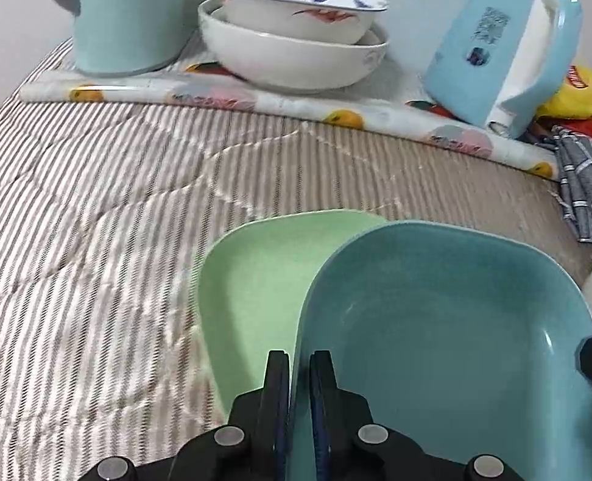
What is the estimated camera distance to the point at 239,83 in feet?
1.109

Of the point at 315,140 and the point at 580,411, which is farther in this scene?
the point at 315,140

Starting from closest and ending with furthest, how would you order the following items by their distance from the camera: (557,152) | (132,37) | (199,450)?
(199,450), (132,37), (557,152)

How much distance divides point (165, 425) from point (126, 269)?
101 millimetres

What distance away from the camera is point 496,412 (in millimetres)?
135

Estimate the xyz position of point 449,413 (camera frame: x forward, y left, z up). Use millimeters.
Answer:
(133, -64, -70)

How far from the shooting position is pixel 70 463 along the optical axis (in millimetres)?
146

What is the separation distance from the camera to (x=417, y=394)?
0.445 ft

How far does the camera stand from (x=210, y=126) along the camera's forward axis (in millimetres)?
316

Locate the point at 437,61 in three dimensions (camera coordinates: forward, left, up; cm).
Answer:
(39.6, -17.0, 22.0)

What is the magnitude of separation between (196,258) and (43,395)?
0.131 metres

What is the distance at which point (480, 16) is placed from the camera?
1.055ft

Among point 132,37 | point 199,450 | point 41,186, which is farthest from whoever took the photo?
point 132,37

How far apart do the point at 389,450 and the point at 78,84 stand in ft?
1.249

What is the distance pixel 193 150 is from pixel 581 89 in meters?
0.525

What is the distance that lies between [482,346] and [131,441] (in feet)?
0.593

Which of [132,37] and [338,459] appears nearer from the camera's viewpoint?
[338,459]

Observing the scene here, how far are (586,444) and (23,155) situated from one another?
43.4 cm

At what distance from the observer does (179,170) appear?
0.279m

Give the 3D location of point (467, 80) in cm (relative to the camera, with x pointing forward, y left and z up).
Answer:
(36.5, -19.2, 18.3)

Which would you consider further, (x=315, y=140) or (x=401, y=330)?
(x=315, y=140)

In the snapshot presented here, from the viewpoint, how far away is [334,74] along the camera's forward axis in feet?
1.023

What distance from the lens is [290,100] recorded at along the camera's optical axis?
1.068 ft
